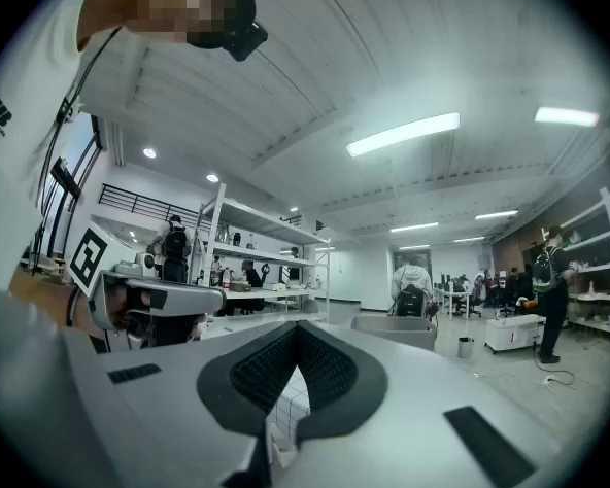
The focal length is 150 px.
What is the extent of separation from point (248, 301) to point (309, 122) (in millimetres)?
2886

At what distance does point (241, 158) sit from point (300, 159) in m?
0.94

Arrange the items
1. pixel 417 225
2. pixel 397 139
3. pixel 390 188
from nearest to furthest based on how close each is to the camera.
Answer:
pixel 397 139 < pixel 390 188 < pixel 417 225

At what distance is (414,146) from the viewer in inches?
68.46

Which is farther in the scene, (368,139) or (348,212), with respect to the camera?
(348,212)

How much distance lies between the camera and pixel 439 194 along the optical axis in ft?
8.75

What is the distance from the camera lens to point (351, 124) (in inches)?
62.43

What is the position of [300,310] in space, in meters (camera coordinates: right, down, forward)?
(-0.083, 1.245, 2.769)

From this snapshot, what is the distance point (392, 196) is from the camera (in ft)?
9.18

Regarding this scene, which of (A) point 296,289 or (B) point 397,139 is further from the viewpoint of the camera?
(A) point 296,289

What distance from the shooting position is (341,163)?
2313mm

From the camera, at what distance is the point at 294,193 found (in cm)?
312.5

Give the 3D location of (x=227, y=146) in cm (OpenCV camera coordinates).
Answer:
(-116.6, -148.2, 197.9)

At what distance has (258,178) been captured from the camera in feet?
8.28

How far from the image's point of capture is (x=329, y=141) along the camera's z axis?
1.90 metres

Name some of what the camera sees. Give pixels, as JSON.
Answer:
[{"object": "basket", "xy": [394, 332]}]

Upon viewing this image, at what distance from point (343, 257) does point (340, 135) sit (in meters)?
5.28

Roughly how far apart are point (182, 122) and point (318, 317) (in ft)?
11.34
